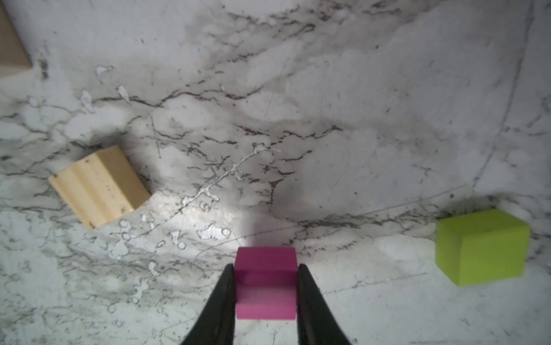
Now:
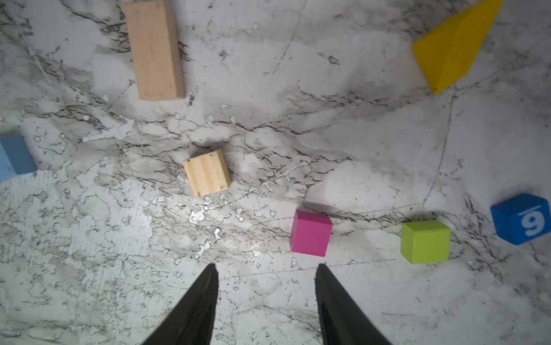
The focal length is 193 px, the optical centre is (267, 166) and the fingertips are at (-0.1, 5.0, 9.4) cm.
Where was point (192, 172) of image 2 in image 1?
[69, 194]
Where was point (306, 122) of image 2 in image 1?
[250, 73]
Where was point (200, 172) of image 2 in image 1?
[80, 191]
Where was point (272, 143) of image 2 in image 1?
[199, 122]
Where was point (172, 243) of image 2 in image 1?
[97, 288]
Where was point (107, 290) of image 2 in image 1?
out of view
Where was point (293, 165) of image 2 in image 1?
[241, 153]
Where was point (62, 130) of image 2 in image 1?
out of view
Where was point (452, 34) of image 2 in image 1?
out of view
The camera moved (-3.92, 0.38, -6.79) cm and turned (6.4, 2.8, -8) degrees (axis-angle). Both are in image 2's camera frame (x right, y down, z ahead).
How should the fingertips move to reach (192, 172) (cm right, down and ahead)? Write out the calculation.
In image 1: (69, 194)
Lens distortion: small
With the camera's turn undone = (69, 194) rotated by (-6.4, -2.8, 8) degrees = (42, 188)
Shift in x = 42 - 192 = -150 px
Pixels from centre = 42 - 267 = -225 px
Depth = (focal length × move right - pixels from centre × move ahead) / shift = (193 × (-3.92) - (-225) × (-6.79)) / (-150) = (-756.56 - 1527.75) / (-150) = -2284.31 / (-150) = 15.2 cm
Right of the camera = (x - centre x) × depth / focal length = (192 - 267) × 15.2 / 193 = -5.9 cm
Down from the camera = (y - centre y) × depth / focal length = (172 - 166) × 15.2 / 193 = 0.5 cm
From the fingertips = (right, down, depth) - fingertips = (-5.9, 0.5, 15.2) - (-0.1, 5.0, 9.4) = (-5.8, -4.5, 5.8) cm
Would the fingertips close on that exact spot? no
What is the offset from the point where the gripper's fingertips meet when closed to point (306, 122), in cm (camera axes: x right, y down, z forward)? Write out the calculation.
In image 1: (250, 73)
Lens distortion: small
With the camera's turn undone = (250, 73) rotated by (-6.4, -2.8, 8) degrees = (253, 96)
Shift in x = 253 - 306 = -53 px
Pixels from centre = 253 - 267 = -14 px
Depth = (focal length × move right - pixels from centre × move ahead) / shift = (193 × (-3.92) - (-14) × (-6.79)) / (-53) = (-756.56 - 95.06) / (-53) = -851.62 / (-53) = 16.1 cm
Right of the camera ≈ 3.3 cm
Down from the camera ≈ -3.4 cm
From the fingertips = (right, down, depth) - fingertips = (3.3, -3.4, 16.1) - (-0.1, 5.0, 9.4) = (3.4, -8.4, 6.7) cm
Would the fingertips close on that exact spot? no
